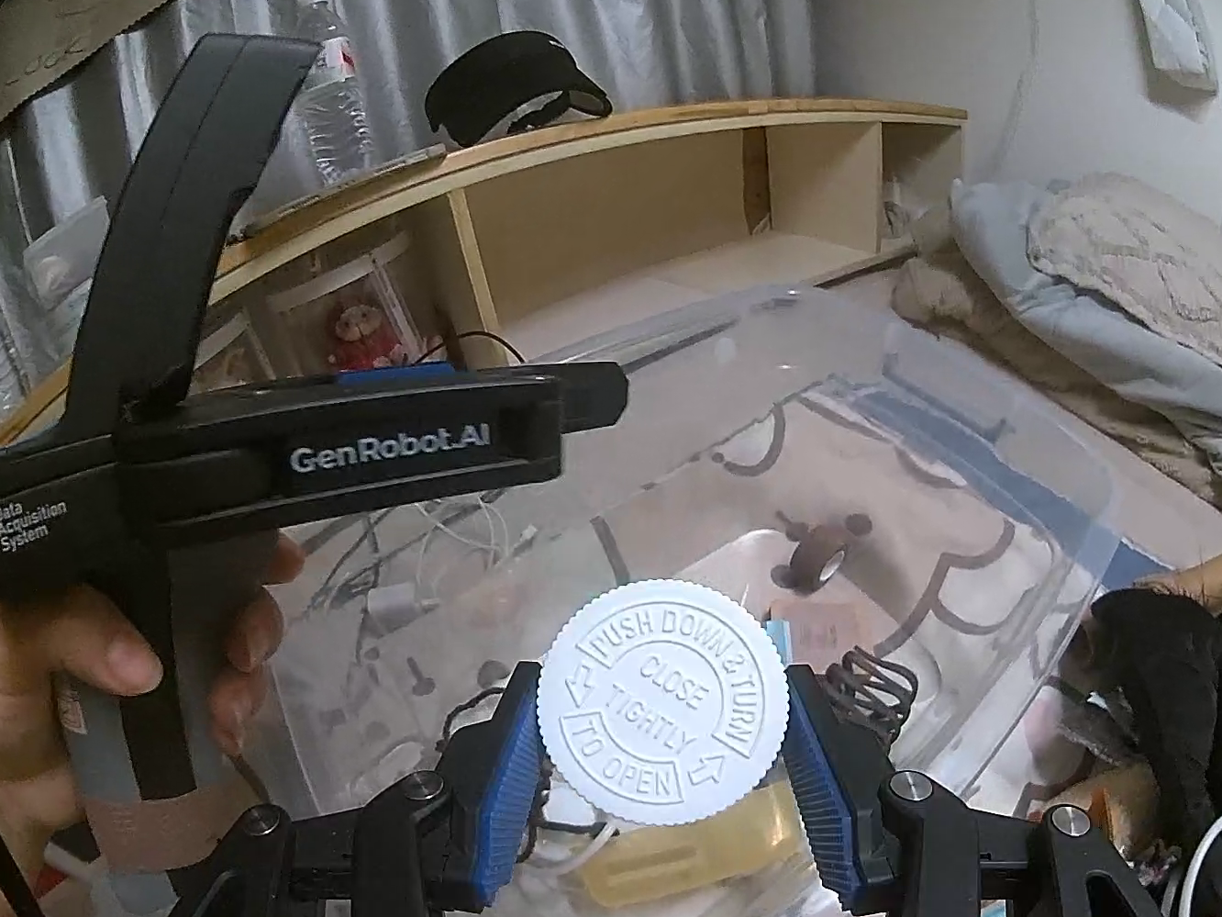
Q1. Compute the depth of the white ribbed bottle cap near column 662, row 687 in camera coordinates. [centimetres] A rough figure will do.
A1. About 10 cm

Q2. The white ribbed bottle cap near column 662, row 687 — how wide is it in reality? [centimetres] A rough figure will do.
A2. About 5 cm

